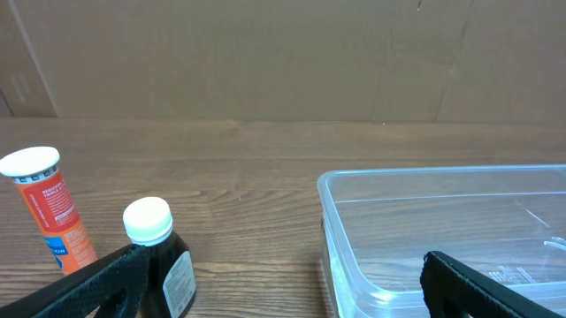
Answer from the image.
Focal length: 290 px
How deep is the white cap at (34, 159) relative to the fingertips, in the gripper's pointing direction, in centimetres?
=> 11.3
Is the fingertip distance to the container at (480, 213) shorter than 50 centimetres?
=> yes
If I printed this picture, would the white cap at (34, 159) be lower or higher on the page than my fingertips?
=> higher
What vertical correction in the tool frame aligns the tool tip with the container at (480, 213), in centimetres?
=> down by 11.1
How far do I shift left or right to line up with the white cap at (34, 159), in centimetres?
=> left by 18.0
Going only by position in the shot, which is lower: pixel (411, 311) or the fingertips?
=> pixel (411, 311)
